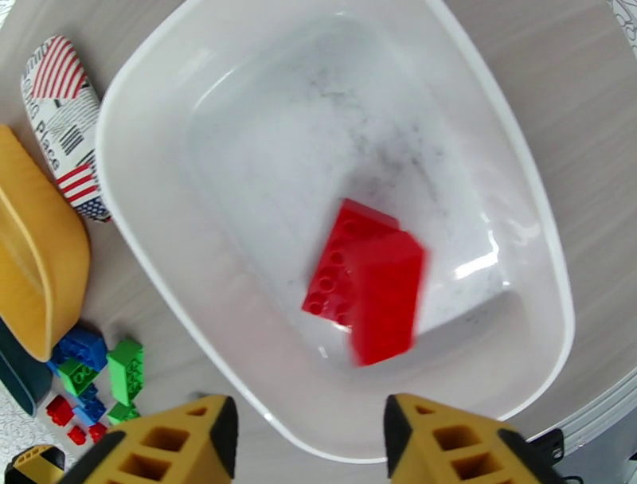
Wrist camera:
What depth would a depth sensor at the camera report for pixel 439,419? Answer: 70 millimetres, roughly.
How far is the white bin at 136,231 from me, looking through this camera? Answer: Looks like 137 millimetres.
Which sits in front relative to the camera, pixel 119,251 or pixel 347,72? Answer: Pixel 347,72 is the nearer one.
